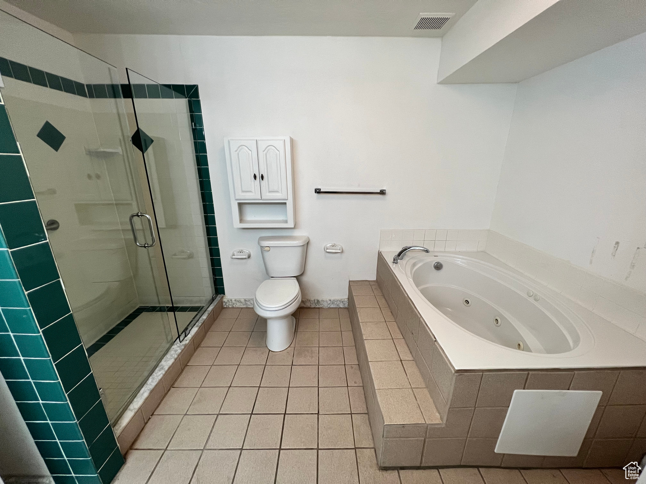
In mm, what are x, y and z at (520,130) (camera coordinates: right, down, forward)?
(1443, -815, 1824)

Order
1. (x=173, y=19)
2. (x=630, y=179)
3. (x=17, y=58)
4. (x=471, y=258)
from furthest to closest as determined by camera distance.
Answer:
1. (x=471, y=258)
2. (x=173, y=19)
3. (x=630, y=179)
4. (x=17, y=58)

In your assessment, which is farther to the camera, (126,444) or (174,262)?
(174,262)

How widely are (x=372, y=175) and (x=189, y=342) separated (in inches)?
73.7

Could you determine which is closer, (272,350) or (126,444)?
(126,444)

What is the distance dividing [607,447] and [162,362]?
231 cm

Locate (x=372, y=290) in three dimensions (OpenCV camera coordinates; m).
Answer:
(0.43, 0.42, 2.15)

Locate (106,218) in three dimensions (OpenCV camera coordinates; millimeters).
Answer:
(-1362, -148, 1569)

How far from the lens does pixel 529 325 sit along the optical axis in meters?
1.54

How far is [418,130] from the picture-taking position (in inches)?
76.1

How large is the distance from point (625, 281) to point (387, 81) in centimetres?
180

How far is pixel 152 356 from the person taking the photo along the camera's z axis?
1.58 m

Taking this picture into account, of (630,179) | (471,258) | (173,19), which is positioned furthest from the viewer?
(471,258)

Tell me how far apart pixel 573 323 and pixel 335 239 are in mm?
1539

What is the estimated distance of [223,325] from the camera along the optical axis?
84.8 inches

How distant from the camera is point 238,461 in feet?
3.83

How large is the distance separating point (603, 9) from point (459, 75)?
783 millimetres

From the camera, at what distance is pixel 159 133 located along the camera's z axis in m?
1.68

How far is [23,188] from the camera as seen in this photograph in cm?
78

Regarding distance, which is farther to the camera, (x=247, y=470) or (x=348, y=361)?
(x=348, y=361)

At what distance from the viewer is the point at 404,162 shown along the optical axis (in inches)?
78.8

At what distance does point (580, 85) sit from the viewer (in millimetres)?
1374

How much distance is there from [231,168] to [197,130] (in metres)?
0.42
